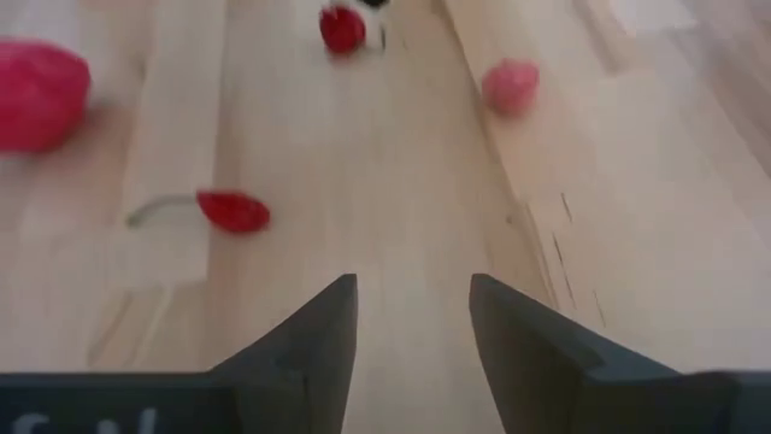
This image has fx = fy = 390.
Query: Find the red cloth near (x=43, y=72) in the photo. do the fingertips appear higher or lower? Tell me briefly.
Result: In the photo, the fingertips appear lower than the red cloth near (x=43, y=72).
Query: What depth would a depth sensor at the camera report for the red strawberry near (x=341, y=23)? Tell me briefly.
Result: The depth of the red strawberry near (x=341, y=23) is 0.213 metres.
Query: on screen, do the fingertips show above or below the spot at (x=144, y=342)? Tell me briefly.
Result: In the shot, the fingertips are above the spot at (x=144, y=342).
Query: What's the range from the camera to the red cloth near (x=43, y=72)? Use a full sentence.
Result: From the lens, the red cloth near (x=43, y=72) is about 0.183 metres away.
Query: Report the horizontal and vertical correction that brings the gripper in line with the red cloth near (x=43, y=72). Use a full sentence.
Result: To center the red cloth near (x=43, y=72) on the tool axis, the gripper moves 0.170 metres left and 0.056 metres up.
